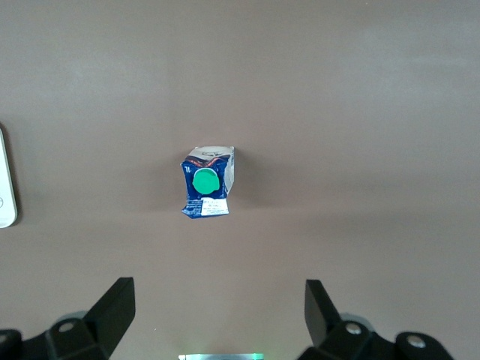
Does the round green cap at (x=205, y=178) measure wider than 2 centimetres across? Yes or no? Yes.
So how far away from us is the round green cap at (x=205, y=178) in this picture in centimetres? 37.0
